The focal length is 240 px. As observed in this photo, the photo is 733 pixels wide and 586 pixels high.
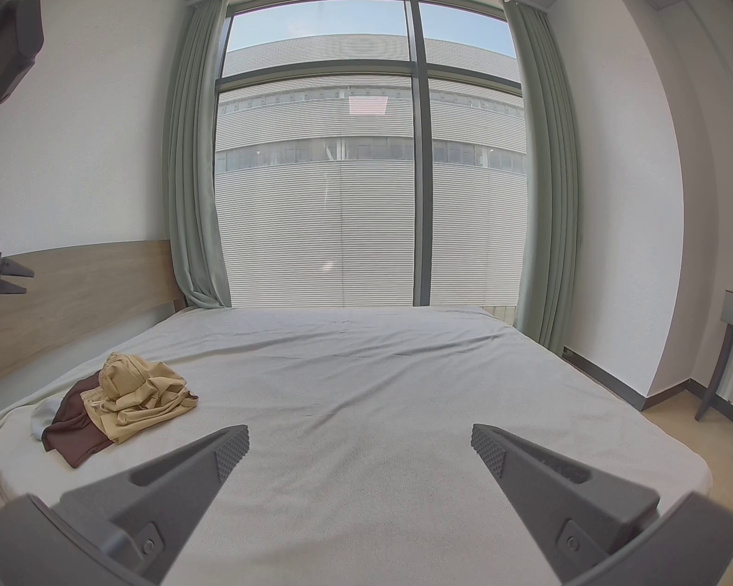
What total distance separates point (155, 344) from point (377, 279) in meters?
1.313

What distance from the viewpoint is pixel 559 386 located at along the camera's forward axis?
0.564m

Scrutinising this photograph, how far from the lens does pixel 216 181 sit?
4.590 feet

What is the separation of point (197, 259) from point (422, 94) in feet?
5.825

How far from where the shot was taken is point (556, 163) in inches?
48.90

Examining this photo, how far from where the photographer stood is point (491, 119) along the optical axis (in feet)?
4.406

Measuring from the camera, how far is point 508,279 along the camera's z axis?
59.90 inches

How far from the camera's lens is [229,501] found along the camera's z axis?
0.275 m

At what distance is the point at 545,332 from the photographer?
1.446 metres

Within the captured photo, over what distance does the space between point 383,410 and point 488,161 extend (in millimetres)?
1626

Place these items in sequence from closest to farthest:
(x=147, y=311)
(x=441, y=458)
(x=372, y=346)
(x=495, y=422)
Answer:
(x=441, y=458), (x=495, y=422), (x=372, y=346), (x=147, y=311)

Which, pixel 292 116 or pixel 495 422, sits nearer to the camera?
pixel 495 422

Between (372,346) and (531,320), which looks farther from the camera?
(531,320)

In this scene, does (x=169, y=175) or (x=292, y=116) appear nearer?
(x=169, y=175)

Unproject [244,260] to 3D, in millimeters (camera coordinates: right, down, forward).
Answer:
(-828, -231, 1519)

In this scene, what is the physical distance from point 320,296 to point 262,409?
1.117 m

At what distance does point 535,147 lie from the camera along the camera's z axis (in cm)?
124.5

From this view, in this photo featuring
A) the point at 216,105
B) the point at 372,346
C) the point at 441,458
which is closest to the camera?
the point at 441,458

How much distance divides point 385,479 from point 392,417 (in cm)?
17.0

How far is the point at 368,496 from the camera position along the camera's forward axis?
311 millimetres

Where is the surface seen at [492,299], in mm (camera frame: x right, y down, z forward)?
(869, 41, 1546)

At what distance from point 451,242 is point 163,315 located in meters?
1.886

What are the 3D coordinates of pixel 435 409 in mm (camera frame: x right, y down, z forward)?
(169, 279, 531)
